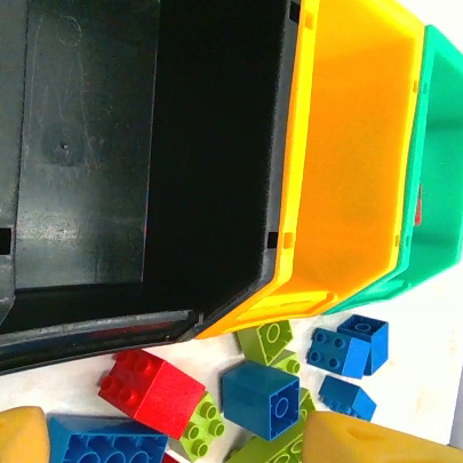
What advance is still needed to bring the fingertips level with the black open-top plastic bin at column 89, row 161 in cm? 14.1
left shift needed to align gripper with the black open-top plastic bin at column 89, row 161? Yep
